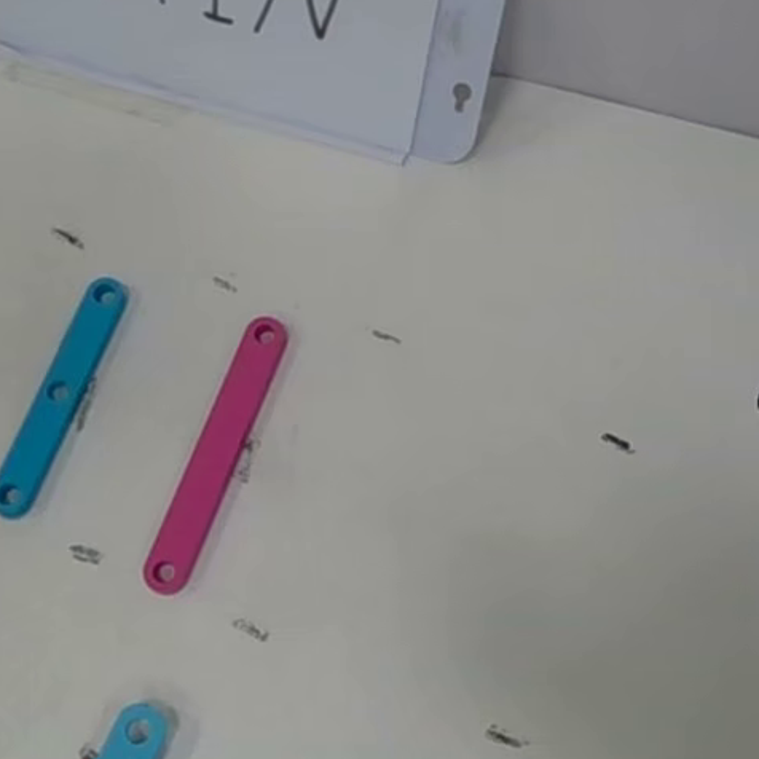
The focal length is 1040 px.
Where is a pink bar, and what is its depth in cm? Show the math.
Position in the image: (244, 391)
Edges: (158, 592), (273, 317)
Size in the image = √((273 - 158)² + (592 - 317)²) = 298 px
True size ≈ 13.0 cm
Distance = focal length · true size / size in the image = 1040 · 13.0 / 298 = 45.4 cm
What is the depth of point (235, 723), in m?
0.40
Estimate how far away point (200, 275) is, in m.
0.48
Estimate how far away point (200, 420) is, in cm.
45.1
